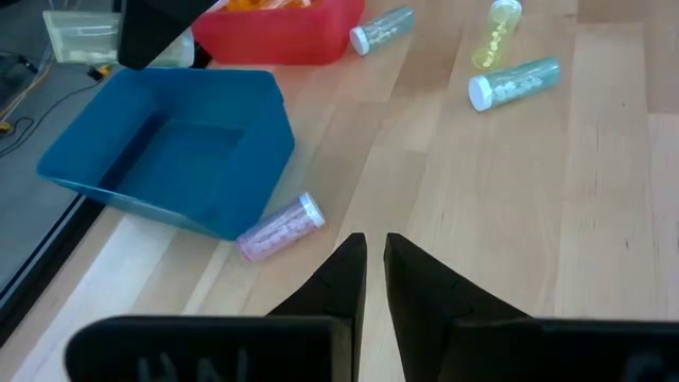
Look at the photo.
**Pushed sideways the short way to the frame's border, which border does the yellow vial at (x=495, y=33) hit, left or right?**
right

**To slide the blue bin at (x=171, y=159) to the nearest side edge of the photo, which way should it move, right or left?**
left

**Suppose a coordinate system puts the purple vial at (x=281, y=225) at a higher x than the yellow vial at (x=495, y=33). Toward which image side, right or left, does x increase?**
left

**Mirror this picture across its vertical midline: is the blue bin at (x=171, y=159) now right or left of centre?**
right

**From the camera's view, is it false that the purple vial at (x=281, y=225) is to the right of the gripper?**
yes

